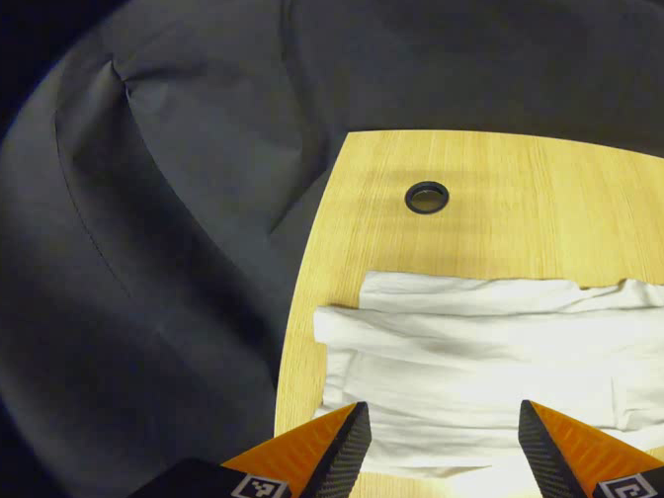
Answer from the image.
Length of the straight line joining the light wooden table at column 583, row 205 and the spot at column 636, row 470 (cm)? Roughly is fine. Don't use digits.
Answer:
thirty-six centimetres
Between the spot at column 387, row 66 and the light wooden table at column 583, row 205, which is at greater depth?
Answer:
the spot at column 387, row 66
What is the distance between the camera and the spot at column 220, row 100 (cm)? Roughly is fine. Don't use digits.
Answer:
thirty-five centimetres
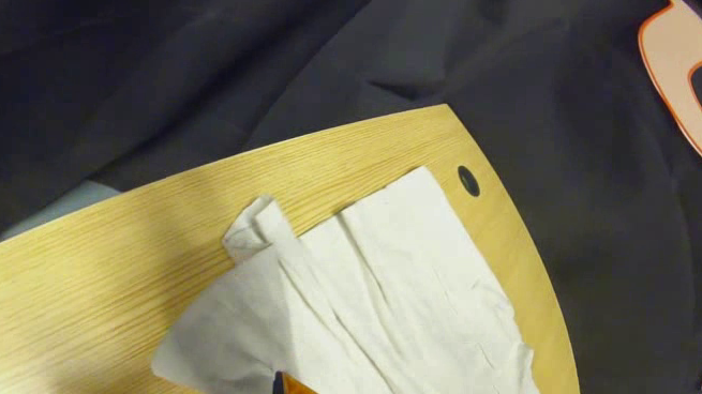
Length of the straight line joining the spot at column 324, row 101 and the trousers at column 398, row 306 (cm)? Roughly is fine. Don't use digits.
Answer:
forty centimetres
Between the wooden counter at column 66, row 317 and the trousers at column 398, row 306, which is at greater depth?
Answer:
the trousers
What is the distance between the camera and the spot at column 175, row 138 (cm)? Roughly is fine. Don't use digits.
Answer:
sixty-five centimetres
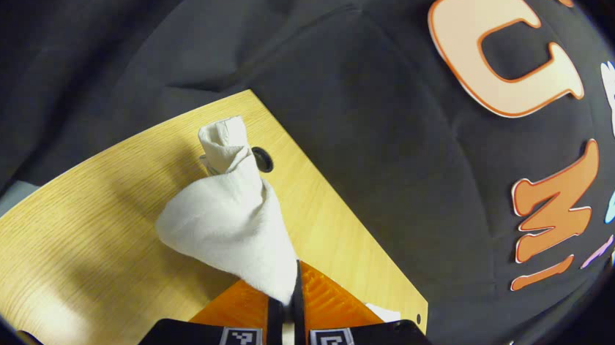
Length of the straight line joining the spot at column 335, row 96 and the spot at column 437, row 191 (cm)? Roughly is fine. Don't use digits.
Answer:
thirty-four centimetres
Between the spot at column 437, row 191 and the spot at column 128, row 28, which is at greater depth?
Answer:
the spot at column 437, row 191
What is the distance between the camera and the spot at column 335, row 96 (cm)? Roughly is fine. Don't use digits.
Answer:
forty-seven centimetres
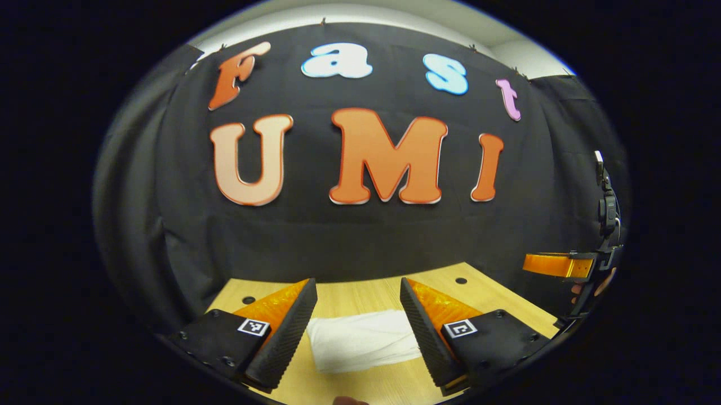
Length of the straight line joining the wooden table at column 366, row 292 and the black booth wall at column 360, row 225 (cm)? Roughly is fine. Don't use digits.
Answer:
twenty-seven centimetres
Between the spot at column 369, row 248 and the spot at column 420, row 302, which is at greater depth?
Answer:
the spot at column 369, row 248
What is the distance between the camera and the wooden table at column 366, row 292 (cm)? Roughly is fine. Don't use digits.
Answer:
fifty-five centimetres
